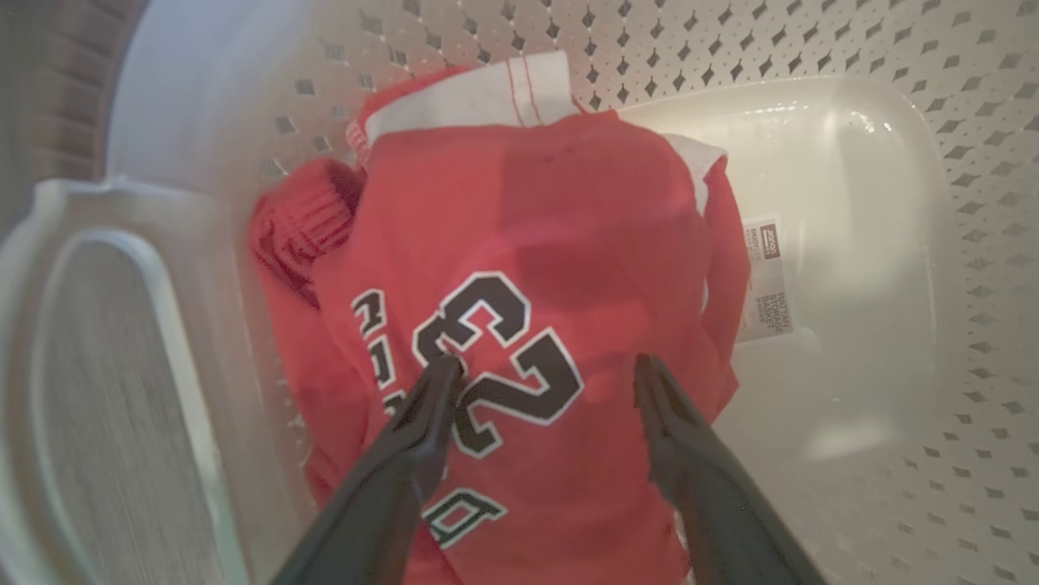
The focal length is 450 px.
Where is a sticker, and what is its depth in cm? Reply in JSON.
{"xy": [769, 291], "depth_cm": 22.6}
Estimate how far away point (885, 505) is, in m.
0.201
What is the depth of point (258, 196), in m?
0.137
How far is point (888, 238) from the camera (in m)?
0.208
